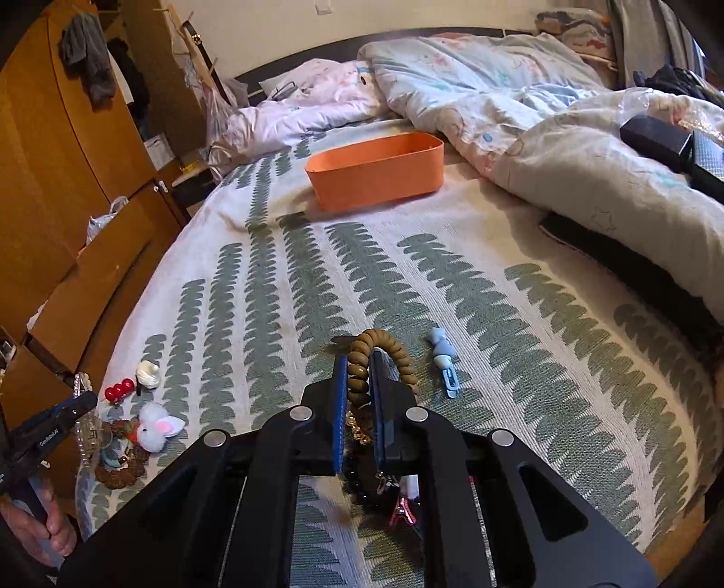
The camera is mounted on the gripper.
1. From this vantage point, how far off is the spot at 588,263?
The depth is 22.6 centimetres.
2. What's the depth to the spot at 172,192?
139.7 centimetres from the camera.
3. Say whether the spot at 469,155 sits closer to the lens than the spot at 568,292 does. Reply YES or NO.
NO
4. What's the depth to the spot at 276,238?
Its depth is about 41.8 centimetres.
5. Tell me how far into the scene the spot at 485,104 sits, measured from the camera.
The camera is 40.1 centimetres from the spot at 485,104.
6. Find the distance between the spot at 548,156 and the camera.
It's roughly 24.0 centimetres from the lens.
